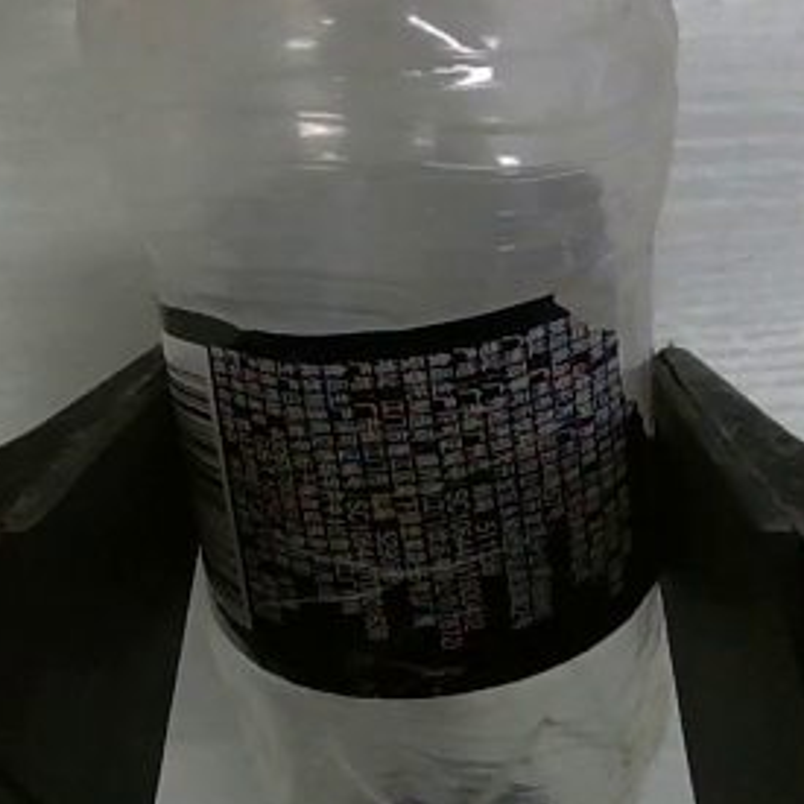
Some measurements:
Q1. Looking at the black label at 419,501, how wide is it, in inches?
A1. 1.9 in

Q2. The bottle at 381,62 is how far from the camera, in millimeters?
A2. 109 mm

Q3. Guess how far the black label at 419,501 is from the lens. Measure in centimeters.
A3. 11.2 cm

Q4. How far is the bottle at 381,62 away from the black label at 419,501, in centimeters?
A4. 4.3 cm

